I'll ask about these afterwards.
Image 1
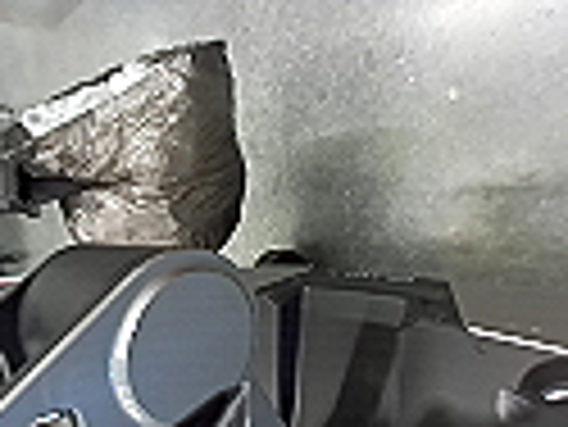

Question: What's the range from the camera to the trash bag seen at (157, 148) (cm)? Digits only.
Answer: 53

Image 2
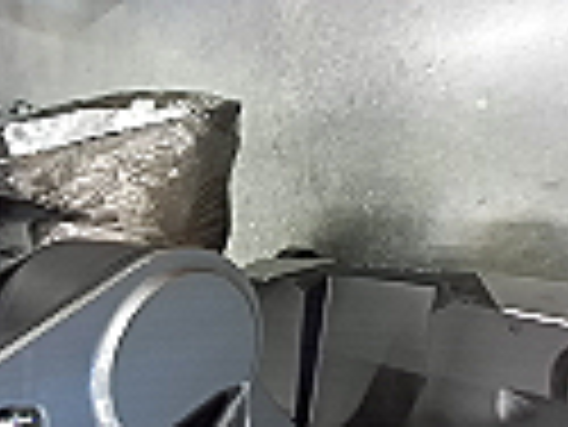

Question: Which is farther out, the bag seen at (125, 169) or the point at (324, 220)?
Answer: point at (324, 220)

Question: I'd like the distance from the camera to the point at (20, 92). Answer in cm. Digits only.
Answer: 236

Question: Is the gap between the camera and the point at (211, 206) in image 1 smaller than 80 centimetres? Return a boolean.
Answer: true

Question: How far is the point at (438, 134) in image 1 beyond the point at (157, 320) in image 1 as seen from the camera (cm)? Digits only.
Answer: 38

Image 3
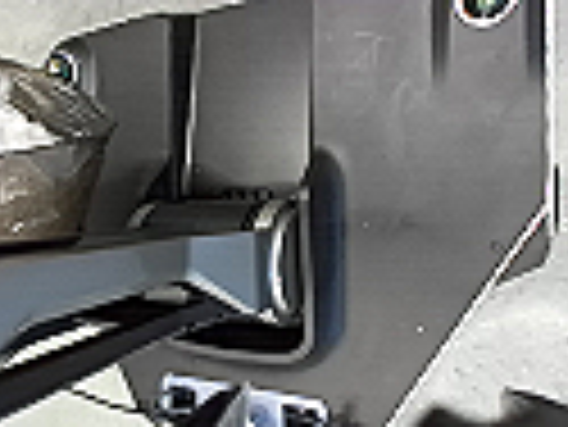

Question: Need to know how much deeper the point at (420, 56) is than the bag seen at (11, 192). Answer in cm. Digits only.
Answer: 10

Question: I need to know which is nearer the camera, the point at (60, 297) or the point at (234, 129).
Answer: point at (60, 297)

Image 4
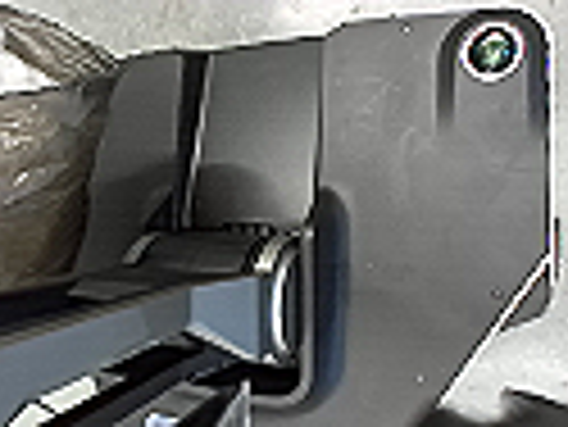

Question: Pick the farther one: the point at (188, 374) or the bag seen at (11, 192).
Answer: bag seen at (11, 192)

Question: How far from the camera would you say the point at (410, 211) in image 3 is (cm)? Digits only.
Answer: 39

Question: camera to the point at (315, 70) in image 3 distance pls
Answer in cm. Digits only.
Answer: 44

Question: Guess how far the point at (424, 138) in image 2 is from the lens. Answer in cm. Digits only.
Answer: 72

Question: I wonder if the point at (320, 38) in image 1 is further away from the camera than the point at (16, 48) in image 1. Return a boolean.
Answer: false

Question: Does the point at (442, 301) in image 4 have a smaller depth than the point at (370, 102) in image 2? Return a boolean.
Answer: true

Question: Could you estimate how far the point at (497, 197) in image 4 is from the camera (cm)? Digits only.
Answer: 37

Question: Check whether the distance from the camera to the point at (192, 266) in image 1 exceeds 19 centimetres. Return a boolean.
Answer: true

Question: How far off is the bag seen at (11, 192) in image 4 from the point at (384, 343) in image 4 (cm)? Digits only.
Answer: 35

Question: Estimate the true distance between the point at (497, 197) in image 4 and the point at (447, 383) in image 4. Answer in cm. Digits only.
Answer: 18

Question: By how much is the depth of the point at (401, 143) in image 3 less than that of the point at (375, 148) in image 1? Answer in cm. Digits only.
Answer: 33

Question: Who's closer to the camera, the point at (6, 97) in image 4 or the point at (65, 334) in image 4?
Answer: point at (65, 334) in image 4

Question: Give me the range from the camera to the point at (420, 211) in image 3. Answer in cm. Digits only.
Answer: 39

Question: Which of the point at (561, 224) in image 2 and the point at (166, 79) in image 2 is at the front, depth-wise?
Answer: point at (561, 224) in image 2

